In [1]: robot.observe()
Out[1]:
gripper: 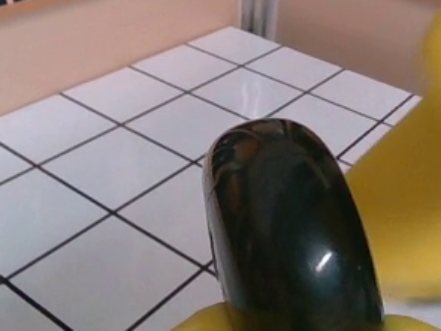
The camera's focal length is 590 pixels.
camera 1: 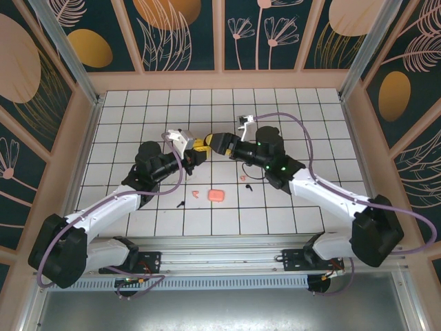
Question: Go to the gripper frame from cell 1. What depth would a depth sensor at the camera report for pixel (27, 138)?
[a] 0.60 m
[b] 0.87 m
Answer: a

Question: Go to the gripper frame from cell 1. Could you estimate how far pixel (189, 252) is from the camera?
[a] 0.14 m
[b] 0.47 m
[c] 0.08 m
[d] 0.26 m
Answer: b

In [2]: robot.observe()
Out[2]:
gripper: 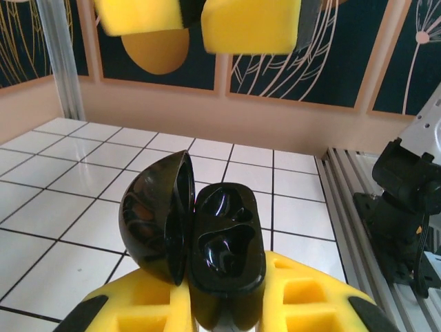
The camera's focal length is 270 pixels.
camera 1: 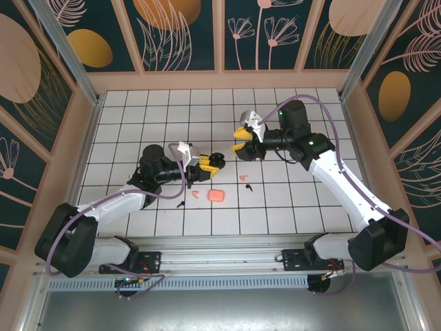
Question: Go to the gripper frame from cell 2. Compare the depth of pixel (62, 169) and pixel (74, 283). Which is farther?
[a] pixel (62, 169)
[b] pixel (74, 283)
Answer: a

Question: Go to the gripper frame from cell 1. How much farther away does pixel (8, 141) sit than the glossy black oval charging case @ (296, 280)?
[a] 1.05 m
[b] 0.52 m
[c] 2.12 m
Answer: b

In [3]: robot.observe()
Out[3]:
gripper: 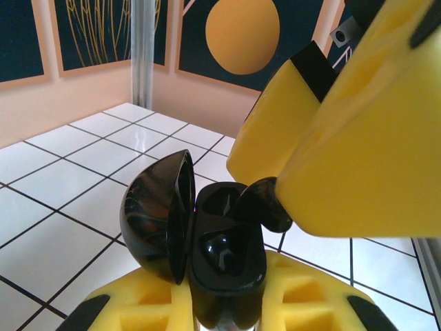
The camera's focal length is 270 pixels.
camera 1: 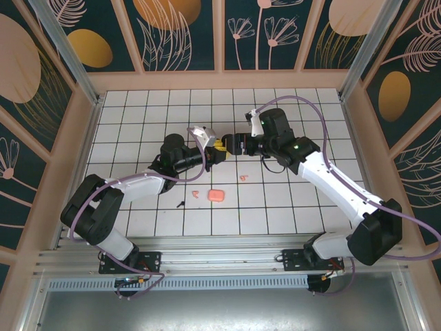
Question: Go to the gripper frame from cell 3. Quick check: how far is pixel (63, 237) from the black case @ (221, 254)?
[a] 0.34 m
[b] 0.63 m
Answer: a

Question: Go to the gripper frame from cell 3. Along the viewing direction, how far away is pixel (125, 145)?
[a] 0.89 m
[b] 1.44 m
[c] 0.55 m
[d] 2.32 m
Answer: c

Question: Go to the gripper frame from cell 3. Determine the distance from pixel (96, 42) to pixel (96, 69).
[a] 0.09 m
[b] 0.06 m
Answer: b

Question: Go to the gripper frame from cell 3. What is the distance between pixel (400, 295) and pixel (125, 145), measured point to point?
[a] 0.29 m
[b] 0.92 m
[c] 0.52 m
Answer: c

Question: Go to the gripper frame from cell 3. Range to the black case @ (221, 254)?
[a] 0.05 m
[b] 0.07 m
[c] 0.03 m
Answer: b

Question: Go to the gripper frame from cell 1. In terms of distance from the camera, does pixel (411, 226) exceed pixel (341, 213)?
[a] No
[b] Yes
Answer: b

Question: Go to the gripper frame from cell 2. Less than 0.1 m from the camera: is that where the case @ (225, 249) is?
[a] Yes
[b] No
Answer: a

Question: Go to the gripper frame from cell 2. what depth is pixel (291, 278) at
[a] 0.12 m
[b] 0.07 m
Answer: b

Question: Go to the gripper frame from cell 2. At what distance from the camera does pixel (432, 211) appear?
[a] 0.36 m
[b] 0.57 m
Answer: a

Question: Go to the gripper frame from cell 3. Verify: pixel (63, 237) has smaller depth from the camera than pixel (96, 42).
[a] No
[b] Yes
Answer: b

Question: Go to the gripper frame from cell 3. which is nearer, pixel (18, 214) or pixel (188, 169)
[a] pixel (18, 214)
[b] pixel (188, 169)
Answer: b

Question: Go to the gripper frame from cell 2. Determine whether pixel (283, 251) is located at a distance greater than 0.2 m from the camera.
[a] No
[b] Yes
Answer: b

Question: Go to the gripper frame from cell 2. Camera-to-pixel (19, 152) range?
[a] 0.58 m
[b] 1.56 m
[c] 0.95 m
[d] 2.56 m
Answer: a

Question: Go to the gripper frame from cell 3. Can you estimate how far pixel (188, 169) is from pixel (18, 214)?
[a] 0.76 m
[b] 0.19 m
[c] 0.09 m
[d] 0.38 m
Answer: d

